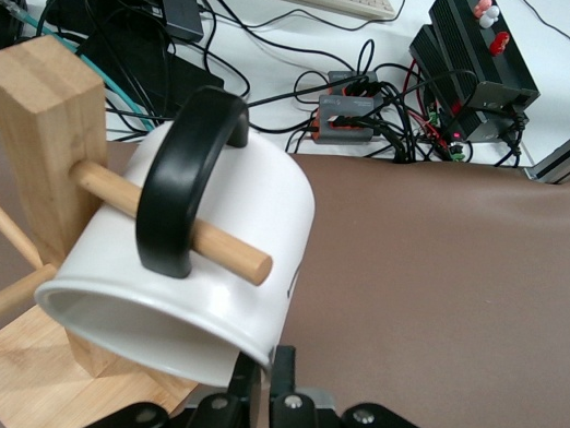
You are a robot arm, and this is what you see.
Question: Is the point at x=114, y=111 nearer than 30 cm to the camera or not? Reply YES or NO.
Answer: NO

Question: Along the viewing direction, how far away is the point at x=316, y=80, in centimeters? Roughly is fine. Leave out the unit.
Answer: 72

Question: Going by depth from the camera, is the point at x=292, y=21 the nearer one relative to the point at x=215, y=128? Reply YES or NO.
Answer: NO

Question: Is the point at x=525, y=189 nearer the camera than the point at x=204, y=301 is? Reply YES or NO.
Answer: NO

Question: What's the 3D distance the point at x=215, y=128 to the point at x=114, y=111, in centimeters? Roughly is fine. Leave out the unit.
Answer: 47

